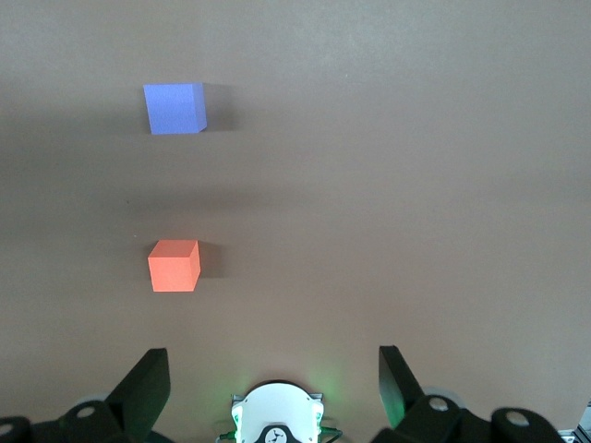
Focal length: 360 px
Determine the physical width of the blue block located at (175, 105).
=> Approximately 0.069 m.
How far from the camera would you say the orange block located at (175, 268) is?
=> 0.533 m from the camera.
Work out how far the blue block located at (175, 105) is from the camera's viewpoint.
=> It's roughly 0.442 m from the lens.
